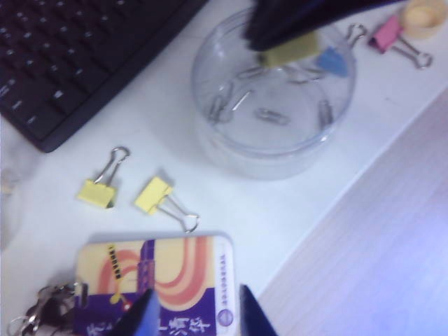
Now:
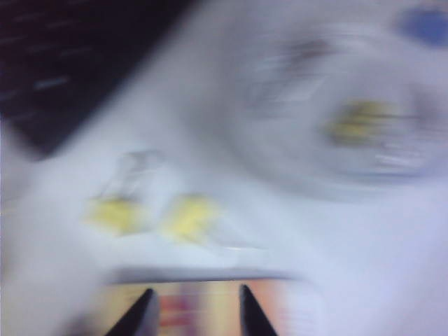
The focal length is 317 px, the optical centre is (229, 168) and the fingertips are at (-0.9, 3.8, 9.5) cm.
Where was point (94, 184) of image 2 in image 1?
[89, 170]
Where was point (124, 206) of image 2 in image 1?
[108, 187]
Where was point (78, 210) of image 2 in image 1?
[73, 190]
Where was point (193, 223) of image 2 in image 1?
[155, 198]
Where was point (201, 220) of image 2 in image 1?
[160, 196]
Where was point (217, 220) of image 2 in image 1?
[172, 195]
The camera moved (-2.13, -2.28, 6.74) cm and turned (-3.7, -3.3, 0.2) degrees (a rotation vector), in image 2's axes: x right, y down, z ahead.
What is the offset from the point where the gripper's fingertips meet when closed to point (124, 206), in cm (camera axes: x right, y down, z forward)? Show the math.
Same point in image 1: (108, 187)
Lens distortion: small
Without the rotation = (108, 187) rotated by (3.7, 3.3, -0.2) degrees = (129, 167)
Disparity in y = 167 - 206 = -39 px
Pixels from centre = 167 - 168 = -1 px
Depth = (focal length · move down - pixels from centre · move ahead) / disparity = (317 · (-2.28) - (-1) · 6.74) / (-39) = (-722.76 - (-6.74)) / (-39) = -716.02 / (-39) = 18.4 cm
Right of the camera = (x - centre x) · depth / focal length = (124 - 229) · 18.4 / 317 = -6.1 cm
Down from the camera = (y - centre y) · depth / focal length = (206 - 168) · 18.4 / 317 = 2.2 cm
Offset = (right, down, depth) - fingertips = (-6.1, 2.2, 18.4) - (-0.9, 3.8, 9.5) = (-5.2, -1.6, 8.9) cm
Between the fingers? no
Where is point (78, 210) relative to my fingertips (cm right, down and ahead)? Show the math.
Same point in image 1: (73, 190)
Lens distortion: small
Without the rotation = (73, 190) rotated by (3.7, 3.3, -0.2) degrees = (95, 170)
Disparity in y = 170 - 210 = -40 px
Pixels from centre = 170 - 168 = 2 px
Depth = (focal length · move down - pixels from centre · move ahead) / disparity = (317 · (-2.28) - 2 · 6.74) / (-40) = (-722.76 - 13.48) / (-40) = -736.24 / (-40) = 18.4 cm
Right of the camera = (x - centre x) · depth / focal length = (78 - 229) · 18.4 / 317 = -8.8 cm
Down from the camera = (y - centre y) · depth / focal length = (210 - 168) · 18.4 / 317 = 2.4 cm
Offset = (right, down, depth) - fingertips = (-8.8, 2.4, 18.4) - (-0.9, 3.8, 9.5) = (-7.9, -1.4, 8.9) cm
Between the fingers? no
